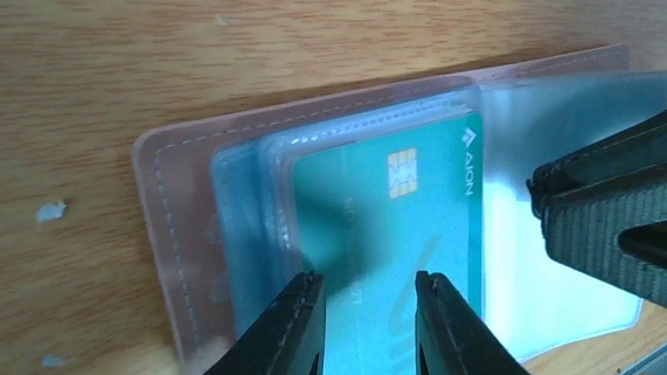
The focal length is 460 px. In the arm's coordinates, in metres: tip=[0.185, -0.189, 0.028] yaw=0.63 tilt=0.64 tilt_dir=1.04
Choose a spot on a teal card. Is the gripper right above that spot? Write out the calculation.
Teal card: pixel (388, 207)
Where the gripper would land: (347, 279)
Gap right in the picture ≈ 0.011 m
Gap up in the picture ≈ 0.015 m
Picture right, in the arm's axes = (cos(yaw), sin(yaw)) = (cos(0.63), sin(0.63)) = (0.808, 0.589)
Picture up, in the arm's axes = (-sin(yaw), cos(yaw)) = (-0.589, 0.808)
Move = gap right × picture right + gap up × picture up = 0.011 × (0.808, 0.589) + 0.015 × (-0.589, 0.808) = (0.000, 0.019) m
Target = tip + move = (0.185, -0.189) + (0.000, 0.019) = (0.185, -0.170) m
Length of the move = √(0.000² + 0.019²) = 0.019 m
Lined up (within 0.02 m)? 0.019 < 0.02, so yes
